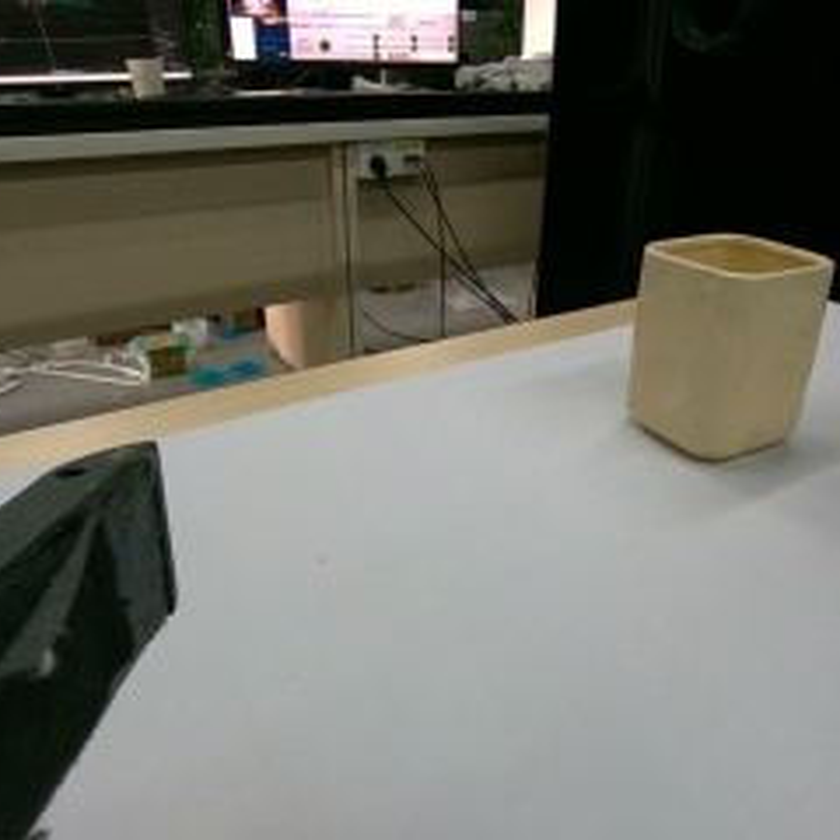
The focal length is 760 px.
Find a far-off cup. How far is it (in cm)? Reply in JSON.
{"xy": [726, 344], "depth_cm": 39.5}
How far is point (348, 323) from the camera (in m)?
1.867
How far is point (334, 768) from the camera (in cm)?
24.4
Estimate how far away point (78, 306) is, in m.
1.504
